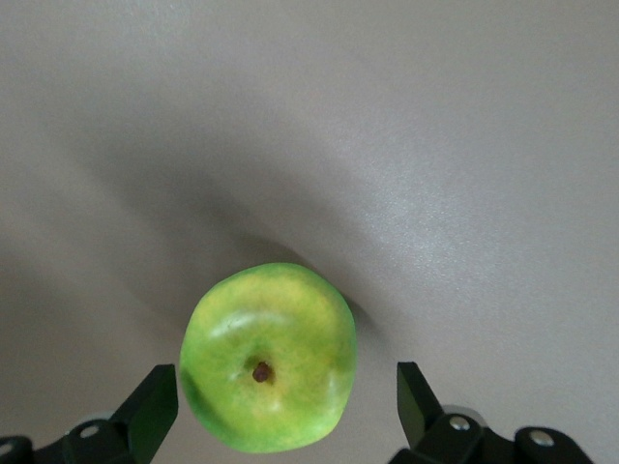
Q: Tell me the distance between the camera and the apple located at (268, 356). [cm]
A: 14.4 centimetres.
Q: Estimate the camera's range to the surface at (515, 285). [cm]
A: 19.7 centimetres.
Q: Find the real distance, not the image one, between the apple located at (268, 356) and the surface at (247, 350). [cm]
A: 0.9 centimetres.
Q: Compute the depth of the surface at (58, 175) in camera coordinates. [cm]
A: 20.4 centimetres.
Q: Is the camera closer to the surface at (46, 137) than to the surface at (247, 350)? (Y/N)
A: N.
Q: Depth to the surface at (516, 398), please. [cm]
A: 20.3 centimetres.
